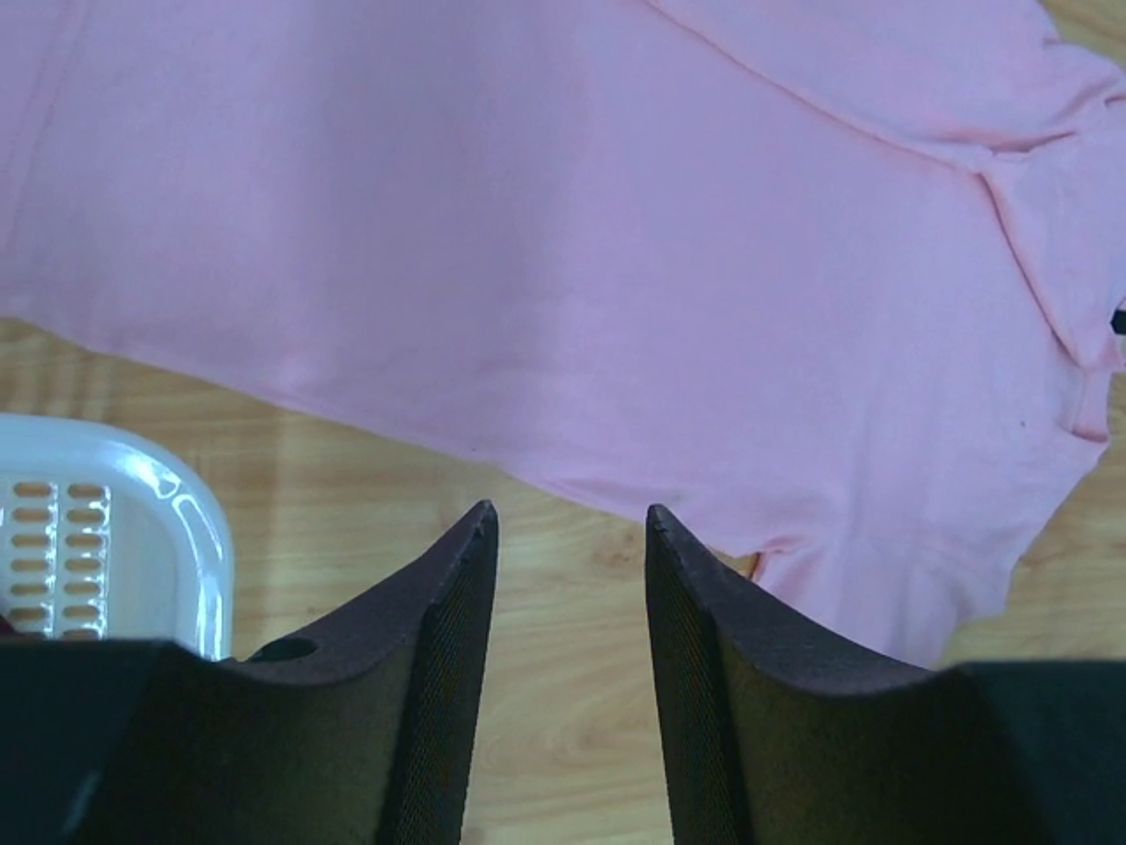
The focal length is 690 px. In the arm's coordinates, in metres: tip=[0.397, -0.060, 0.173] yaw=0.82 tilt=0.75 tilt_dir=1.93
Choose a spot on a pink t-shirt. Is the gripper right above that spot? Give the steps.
Pink t-shirt: at (767, 268)
Going straight down, the gripper lands at: (429, 403)
Gap right in the picture ≈ 0.171 m
Gap up in the picture ≈ 0.058 m
Picture right, in the arm's axes = (cos(yaw), sin(yaw)) = (cos(0.82), sin(0.82)) = (0.682, 0.731)
Picture up, in the arm's axes = (-sin(yaw), cos(yaw)) = (-0.731, 0.682)
Move = gap right * picture right + gap up * picture up = 0.171 * (0.682, 0.731) + 0.058 * (-0.731, 0.682) = (0.074, 0.165) m
New position = tip + move = (0.397, -0.060) + (0.074, 0.165) = (0.471, 0.105) m
Distance to move = sqrt(0.074^2 + 0.165^2) = 0.181 m
Lined up (within 0.02 m)? 0.181 >= 0.02, so no
